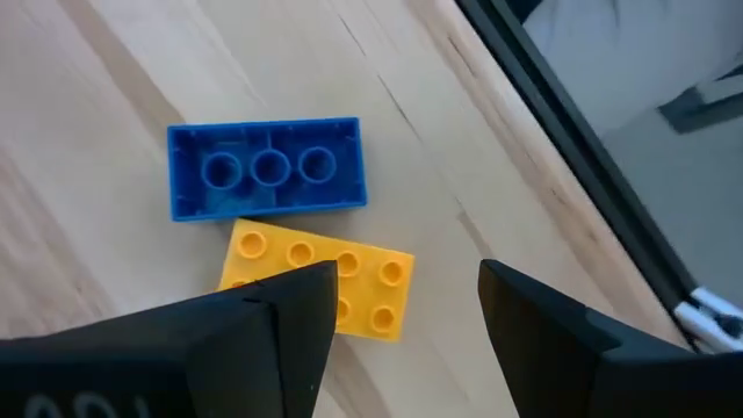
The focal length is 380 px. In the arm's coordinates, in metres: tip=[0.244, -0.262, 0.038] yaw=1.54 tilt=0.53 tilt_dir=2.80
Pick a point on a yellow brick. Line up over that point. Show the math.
Yellow brick: at (347, 279)
Where the gripper would land: (394, 276)
Offset right in the image ≈ -0.016 m
Offset up in the image ≈ 0.000 m
Image right, in the arm's axes = (cos(yaw), sin(yaw)) = (cos(1.54), sin(1.54)) = (0.031, 1.000)
Image up, in the arm's axes = (-sin(yaw), cos(yaw)) = (-1.000, 0.031)
Move = offset right × image right + offset up × image up = -0.016 × (0.031, 1.000) + 0.000 × (-1.000, 0.031) = (0.000, -0.016) m
New position = tip + move = (0.244, -0.262) + (0.000, -0.016) = (0.244, -0.278) m
Length of the move = √(0.000² + (-0.016)²) = 0.016 m
Lined up to begin with (within 0.02 m)? 0.016 < 0.02, so yes
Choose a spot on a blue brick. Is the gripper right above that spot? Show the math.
Blue brick: at (267, 168)
Where the gripper would land: (394, 276)
Offset right in the image ≈ -0.044 m
Offset up in the image ≈ 0.037 m
Image right, in the arm's axes = (cos(yaw), sin(yaw)) = (cos(1.54), sin(1.54)) = (0.031, 1.000)
Image up, in the arm's axes = (-sin(yaw), cos(yaw)) = (-1.000, 0.031)
Move = offset right × image right + offset up × image up = -0.044 × (0.031, 1.000) + 0.037 × (-1.000, 0.031) = (-0.038, -0.043) m
New position = tip + move = (0.244, -0.262) + (-0.038, -0.043) = (0.206, -0.305) m
Length of the move = √((-0.038)² + (-0.043)²) = 0.057 m
Lined up (within 0.02 m)? 0.057 ≥ 0.02, so no
